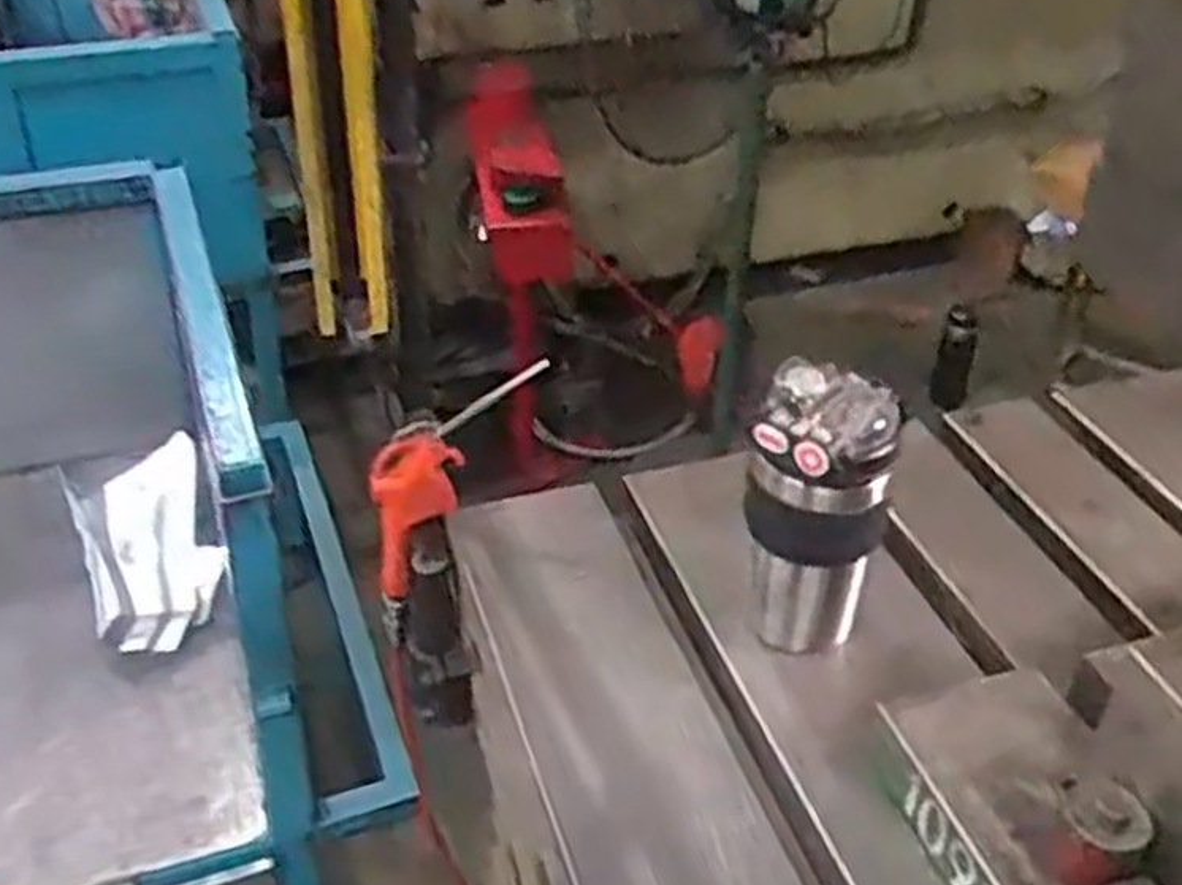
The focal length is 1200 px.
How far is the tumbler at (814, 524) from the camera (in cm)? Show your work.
Edges: (835, 365), (786, 653)
Actual size ~ 17.9 cm
Size in the image = sqrt((835 - 786)**2 + (653 - 365)**2) = 292 px
Distance = focal length * actual size / size in the image = 1200 * 17.9 / 292 = 73.6 cm
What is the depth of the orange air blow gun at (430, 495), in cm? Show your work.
Edges: (548, 357), (390, 642)
Actual size ~ 24.0 cm
Size in the image = sqrt((548 - 390)**2 + (642 - 357)**2) = 326 px
Distance = focal length * actual size / size in the image = 1200 * 24.0 / 326 = 88.3 cm
